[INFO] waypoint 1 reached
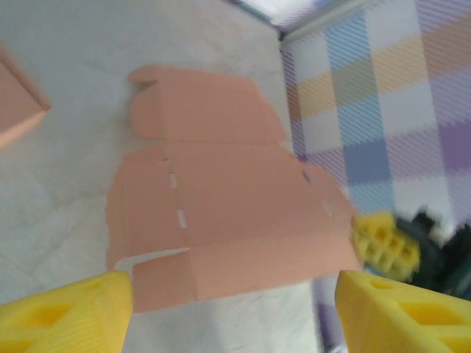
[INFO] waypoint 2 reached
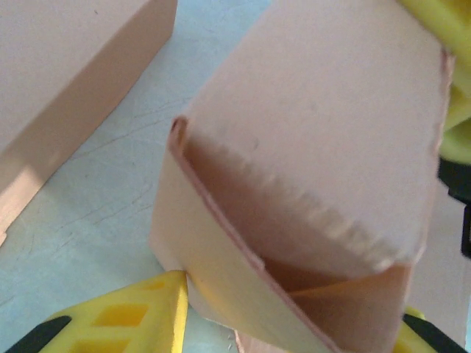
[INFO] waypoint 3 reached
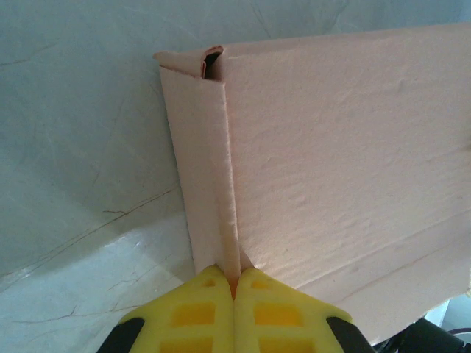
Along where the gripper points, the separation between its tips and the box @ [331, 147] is 1.0 in.
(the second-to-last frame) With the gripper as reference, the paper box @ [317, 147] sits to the right.
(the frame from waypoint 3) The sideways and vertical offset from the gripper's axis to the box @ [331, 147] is 1.3 in to the right and 1.5 in up.
